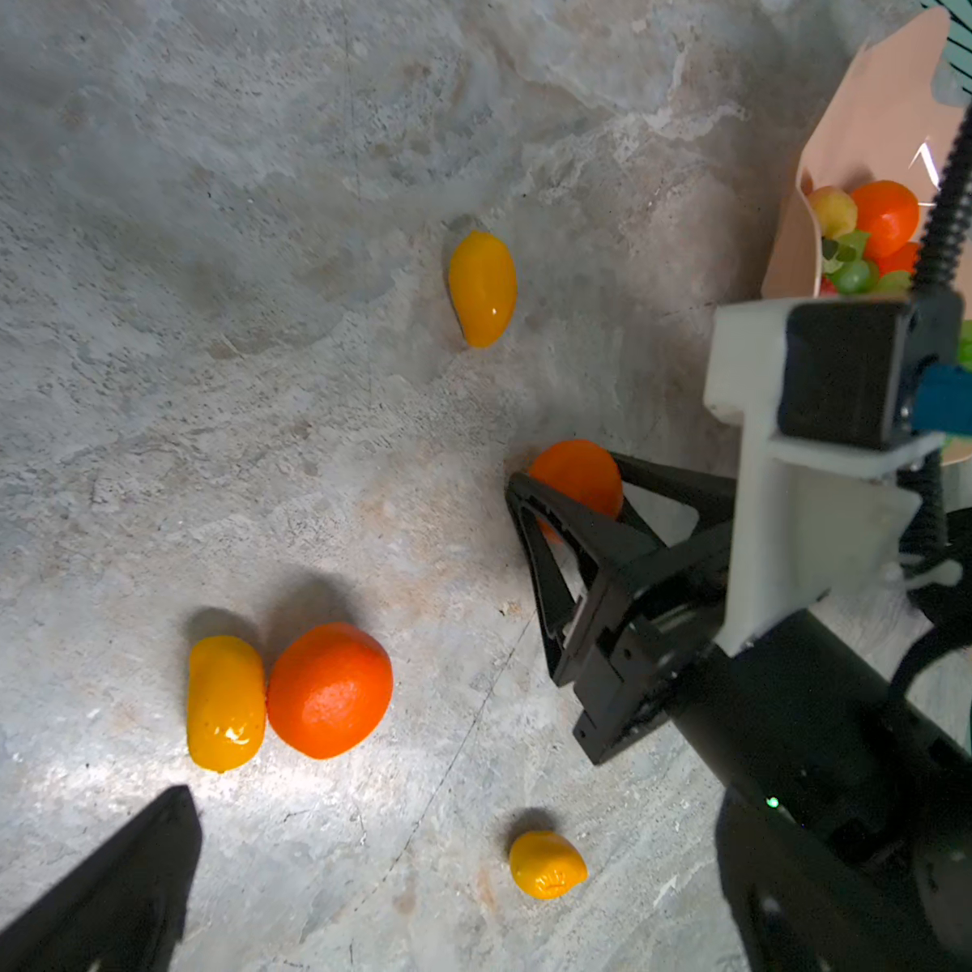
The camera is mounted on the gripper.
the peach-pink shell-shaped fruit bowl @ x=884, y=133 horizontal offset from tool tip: Right 10 inches.
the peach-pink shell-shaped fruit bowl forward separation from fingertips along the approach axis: 13 inches.
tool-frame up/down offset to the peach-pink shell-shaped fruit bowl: Up 5 inches.
